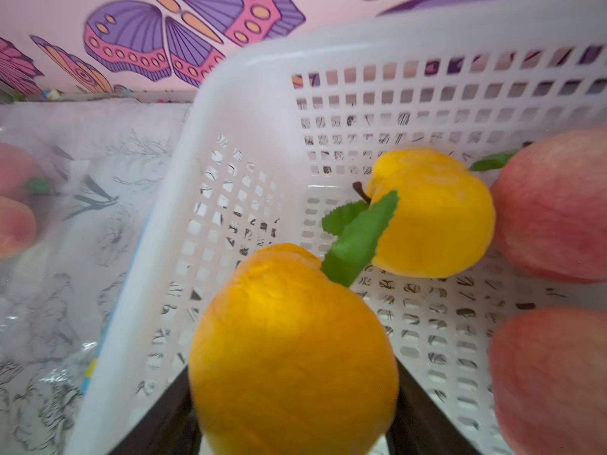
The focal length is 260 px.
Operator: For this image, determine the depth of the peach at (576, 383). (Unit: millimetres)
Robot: 99 mm from the camera.
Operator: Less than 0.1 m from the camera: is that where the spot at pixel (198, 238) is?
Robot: no
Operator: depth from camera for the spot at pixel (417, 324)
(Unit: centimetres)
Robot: It's about 17.7 cm away.
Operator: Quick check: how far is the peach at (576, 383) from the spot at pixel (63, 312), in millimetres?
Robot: Around 380 mm.
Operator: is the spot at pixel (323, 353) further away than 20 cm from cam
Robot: no
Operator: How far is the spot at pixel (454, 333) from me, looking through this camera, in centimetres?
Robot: 17.0 cm.
